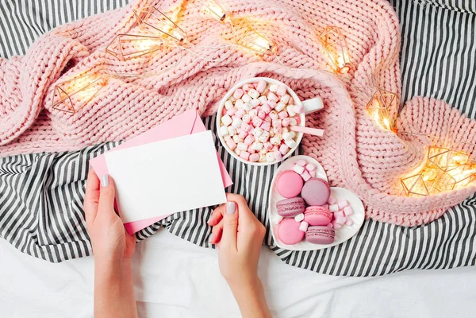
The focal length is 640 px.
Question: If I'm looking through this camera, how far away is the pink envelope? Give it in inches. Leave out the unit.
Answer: 34.9

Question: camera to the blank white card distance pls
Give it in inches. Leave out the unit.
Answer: 35.0

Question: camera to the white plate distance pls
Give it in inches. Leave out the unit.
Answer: 35.0

